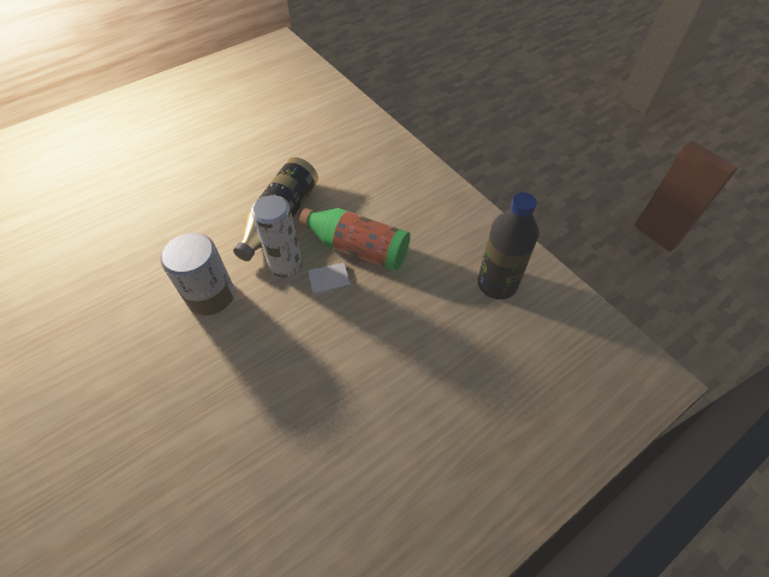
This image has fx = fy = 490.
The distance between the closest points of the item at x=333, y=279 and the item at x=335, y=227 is 15 mm.
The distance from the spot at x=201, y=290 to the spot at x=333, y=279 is 194 mm.
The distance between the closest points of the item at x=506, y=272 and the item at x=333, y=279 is 198 mm.
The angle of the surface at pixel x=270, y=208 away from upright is 90 degrees.
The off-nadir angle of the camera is 34 degrees.
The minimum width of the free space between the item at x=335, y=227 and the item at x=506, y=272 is 119 mm.
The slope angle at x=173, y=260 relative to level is 0 degrees.
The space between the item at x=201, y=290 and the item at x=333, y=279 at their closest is 115 mm.
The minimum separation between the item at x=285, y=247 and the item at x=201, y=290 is 61 mm.
